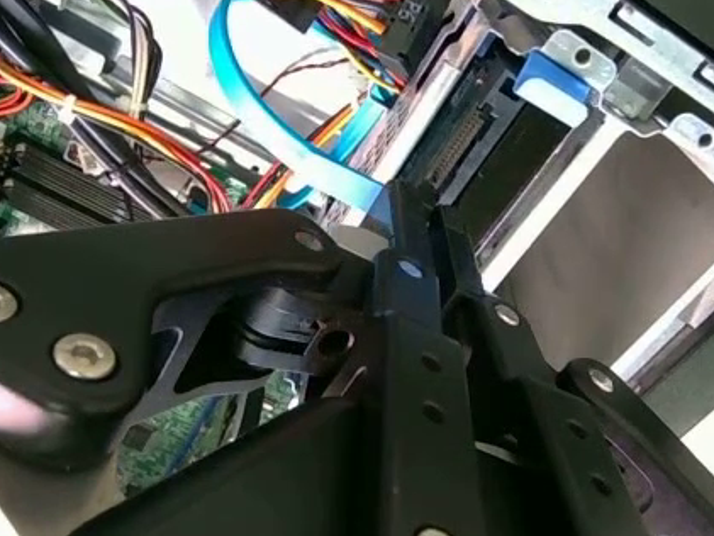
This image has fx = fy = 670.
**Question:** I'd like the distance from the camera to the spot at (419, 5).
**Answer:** 0.118 m

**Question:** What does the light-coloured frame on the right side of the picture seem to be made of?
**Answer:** Metal

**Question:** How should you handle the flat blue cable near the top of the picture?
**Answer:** Gently, without creasing or yanking it

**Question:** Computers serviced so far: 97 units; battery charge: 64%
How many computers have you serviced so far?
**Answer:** 97 units

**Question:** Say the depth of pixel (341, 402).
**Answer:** 0.088 m

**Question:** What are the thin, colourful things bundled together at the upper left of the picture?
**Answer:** They are insulated electrical wires.

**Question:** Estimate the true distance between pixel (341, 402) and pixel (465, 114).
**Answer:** 0.097 m

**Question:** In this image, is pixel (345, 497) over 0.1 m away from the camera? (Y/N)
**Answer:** N

